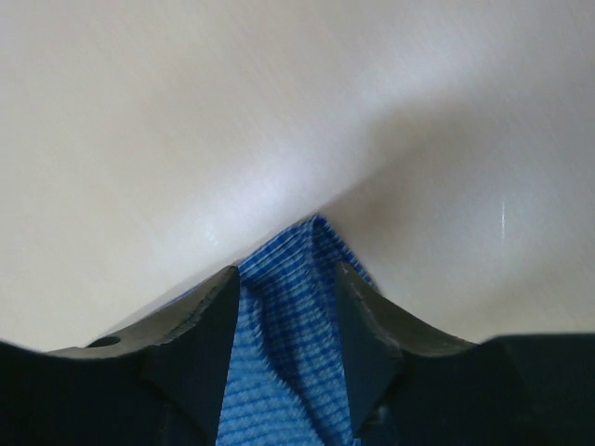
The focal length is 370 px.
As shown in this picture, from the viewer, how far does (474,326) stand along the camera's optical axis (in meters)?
0.173

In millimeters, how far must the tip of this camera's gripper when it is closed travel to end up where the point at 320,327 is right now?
48

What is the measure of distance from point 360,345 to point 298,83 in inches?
5.22

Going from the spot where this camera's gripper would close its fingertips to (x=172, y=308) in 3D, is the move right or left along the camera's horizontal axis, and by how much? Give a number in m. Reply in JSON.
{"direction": "left", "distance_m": 0.028}

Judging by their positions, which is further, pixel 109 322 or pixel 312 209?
pixel 109 322

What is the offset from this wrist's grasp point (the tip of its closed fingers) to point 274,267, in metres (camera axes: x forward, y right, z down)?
(0.037, -0.007, 0.002)

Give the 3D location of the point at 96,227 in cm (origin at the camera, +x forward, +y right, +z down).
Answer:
(21.9, -12.2, 0.1)

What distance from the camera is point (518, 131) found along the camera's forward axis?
0.490 feet

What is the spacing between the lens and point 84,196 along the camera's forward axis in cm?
21.6

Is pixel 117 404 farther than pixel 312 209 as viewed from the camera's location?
No

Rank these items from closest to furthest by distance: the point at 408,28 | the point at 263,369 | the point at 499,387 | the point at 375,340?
the point at 499,387
the point at 375,340
the point at 408,28
the point at 263,369

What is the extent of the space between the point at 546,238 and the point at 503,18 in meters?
0.091

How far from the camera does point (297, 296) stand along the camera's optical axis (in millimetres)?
184

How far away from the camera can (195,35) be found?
0.577ft

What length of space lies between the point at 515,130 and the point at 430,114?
0.034 m

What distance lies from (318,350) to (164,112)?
0.476 ft

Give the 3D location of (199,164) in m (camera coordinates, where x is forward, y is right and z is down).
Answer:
(0.191, -0.052, -0.032)

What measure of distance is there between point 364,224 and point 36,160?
19.9cm

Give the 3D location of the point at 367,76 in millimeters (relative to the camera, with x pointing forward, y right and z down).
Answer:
(160, 30, -65)

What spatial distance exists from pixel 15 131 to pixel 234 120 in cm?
14.5

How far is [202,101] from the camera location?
0.183 meters

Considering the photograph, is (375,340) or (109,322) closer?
(375,340)

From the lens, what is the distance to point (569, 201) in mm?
150

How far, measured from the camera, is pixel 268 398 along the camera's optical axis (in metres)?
0.198

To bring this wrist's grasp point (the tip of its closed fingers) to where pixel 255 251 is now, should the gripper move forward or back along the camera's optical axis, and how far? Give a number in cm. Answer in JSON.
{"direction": "forward", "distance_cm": 4.2}

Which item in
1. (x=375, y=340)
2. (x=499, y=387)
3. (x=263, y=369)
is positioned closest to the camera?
(x=499, y=387)

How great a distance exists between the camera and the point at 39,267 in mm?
240
